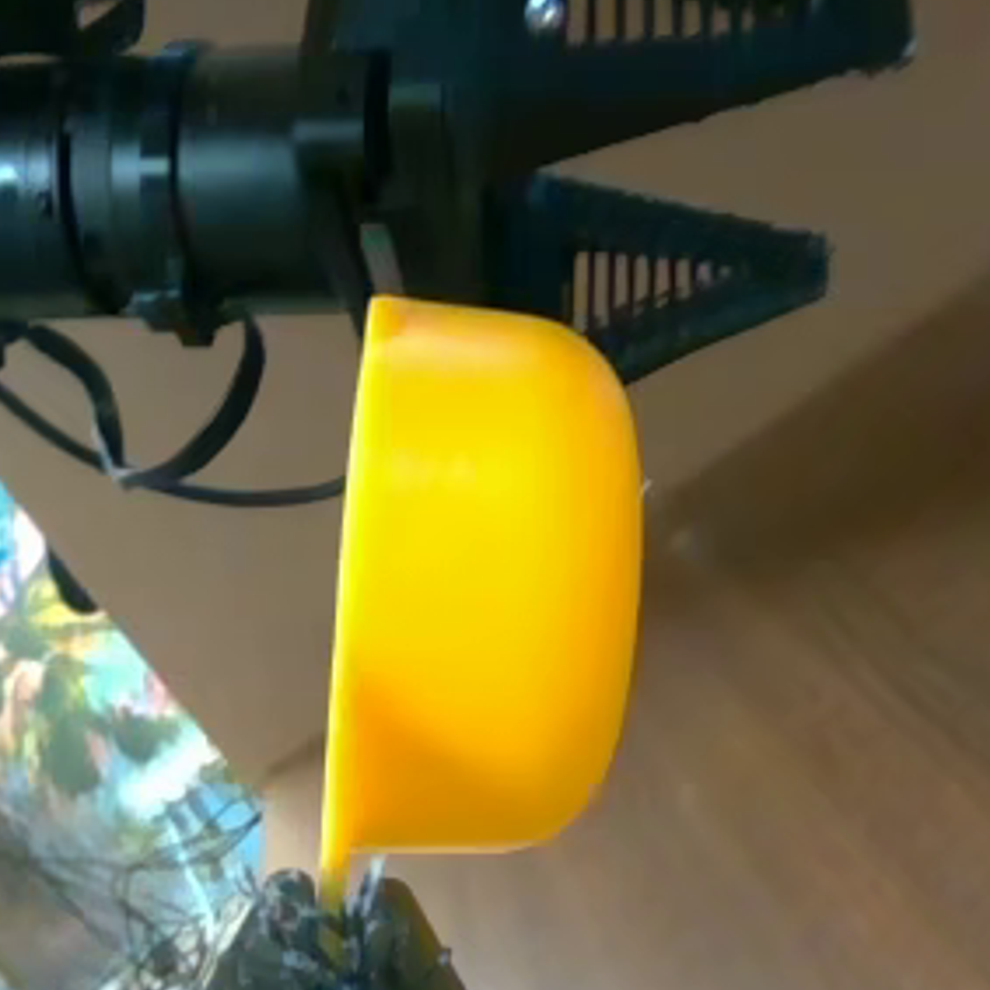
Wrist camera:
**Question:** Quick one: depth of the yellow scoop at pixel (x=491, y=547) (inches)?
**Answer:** 4.1

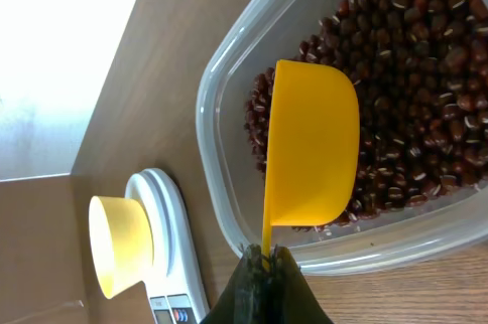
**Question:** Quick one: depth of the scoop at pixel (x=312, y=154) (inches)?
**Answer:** 4.0

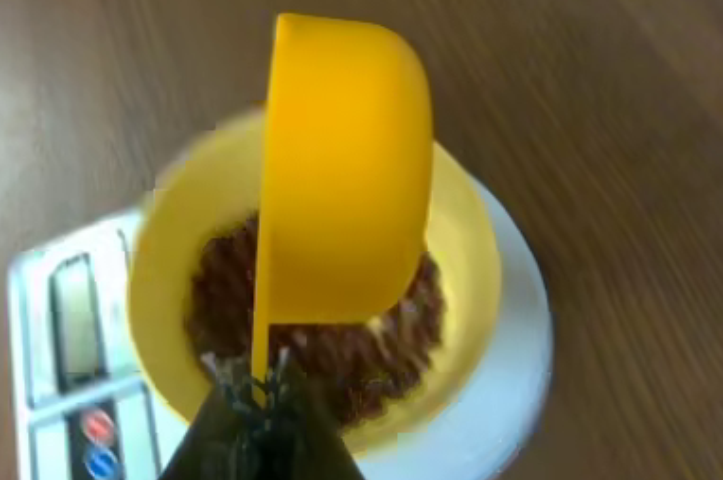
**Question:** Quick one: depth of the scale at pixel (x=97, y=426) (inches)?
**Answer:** 9.7

